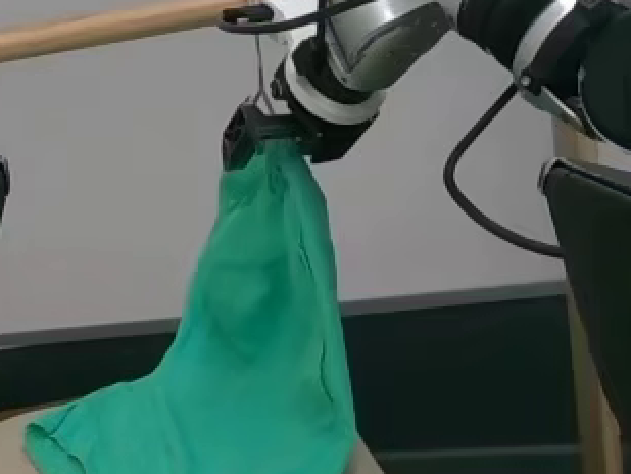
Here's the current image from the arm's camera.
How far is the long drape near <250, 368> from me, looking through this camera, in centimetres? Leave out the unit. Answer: 61.3
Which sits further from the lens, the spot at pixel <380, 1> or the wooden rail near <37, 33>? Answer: wooden rail near <37, 33>
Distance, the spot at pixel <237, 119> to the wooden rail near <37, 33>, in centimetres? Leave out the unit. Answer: 20.7
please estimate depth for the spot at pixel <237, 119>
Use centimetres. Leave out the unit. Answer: 54.6
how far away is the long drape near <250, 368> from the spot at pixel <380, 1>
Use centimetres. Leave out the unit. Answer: 30.0
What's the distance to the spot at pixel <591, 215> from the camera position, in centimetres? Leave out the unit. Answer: 10.3
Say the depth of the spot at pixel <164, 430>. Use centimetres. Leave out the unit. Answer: 57.8
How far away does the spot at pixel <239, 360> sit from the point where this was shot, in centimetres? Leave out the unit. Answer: 61.8
